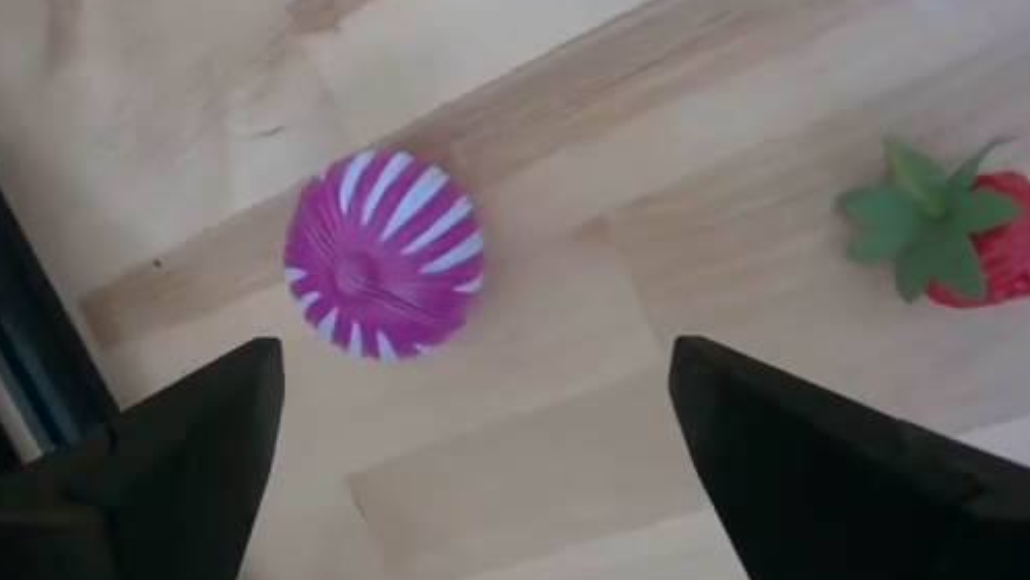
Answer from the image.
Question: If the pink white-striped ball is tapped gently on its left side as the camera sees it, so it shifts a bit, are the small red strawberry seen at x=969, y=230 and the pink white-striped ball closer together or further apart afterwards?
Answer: Closer together.

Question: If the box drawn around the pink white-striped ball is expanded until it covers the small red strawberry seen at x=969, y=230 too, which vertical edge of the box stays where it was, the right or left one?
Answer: Left.

